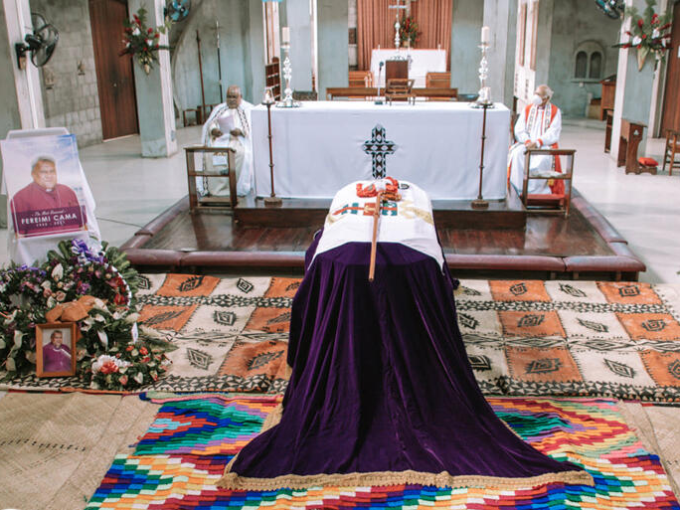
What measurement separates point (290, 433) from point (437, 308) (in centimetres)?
99

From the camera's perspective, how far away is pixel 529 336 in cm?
496

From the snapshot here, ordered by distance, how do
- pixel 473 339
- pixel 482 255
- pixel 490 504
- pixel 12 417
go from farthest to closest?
pixel 482 255, pixel 473 339, pixel 12 417, pixel 490 504

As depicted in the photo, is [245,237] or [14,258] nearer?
[14,258]

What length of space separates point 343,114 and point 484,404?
4.42 metres

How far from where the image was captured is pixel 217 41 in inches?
671

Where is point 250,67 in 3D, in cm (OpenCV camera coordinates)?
(-226, -473, 1748)

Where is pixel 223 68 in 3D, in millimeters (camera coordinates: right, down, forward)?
(-2925, -4683, 17405)

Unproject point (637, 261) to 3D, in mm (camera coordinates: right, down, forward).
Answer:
(2585, 61, 5942)

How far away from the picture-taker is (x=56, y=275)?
4.83 m

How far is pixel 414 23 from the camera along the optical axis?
1953 cm

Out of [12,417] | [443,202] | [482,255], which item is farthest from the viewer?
[443,202]

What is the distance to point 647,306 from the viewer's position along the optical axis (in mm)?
5411

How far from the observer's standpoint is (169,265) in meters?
6.34

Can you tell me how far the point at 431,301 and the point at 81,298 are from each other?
8.06ft

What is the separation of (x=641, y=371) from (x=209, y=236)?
4.19 metres

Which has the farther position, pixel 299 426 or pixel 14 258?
pixel 14 258

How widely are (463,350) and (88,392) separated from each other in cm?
230

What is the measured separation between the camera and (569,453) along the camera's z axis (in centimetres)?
342

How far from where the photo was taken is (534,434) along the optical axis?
3.65 metres

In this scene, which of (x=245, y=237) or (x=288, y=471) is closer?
(x=288, y=471)

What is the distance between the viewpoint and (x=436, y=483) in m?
3.19

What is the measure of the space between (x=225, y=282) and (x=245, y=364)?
1545mm
